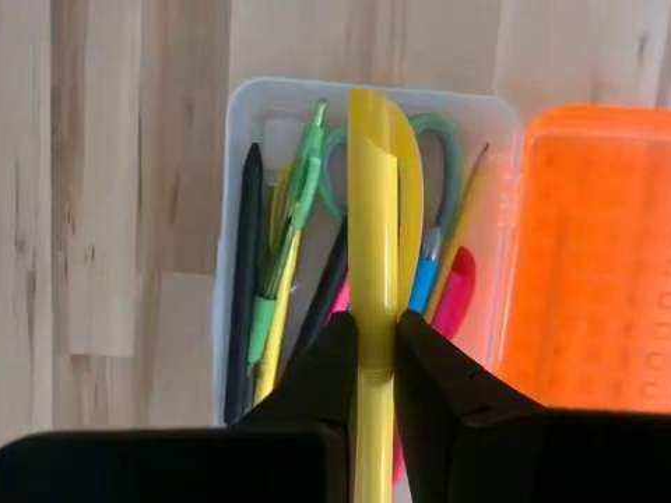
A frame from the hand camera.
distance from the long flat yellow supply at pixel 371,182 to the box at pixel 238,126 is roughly 0.155 metres
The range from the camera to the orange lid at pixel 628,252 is 0.241 metres.
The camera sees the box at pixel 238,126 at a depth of 0.230 metres.
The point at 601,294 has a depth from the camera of 0.245 metres.
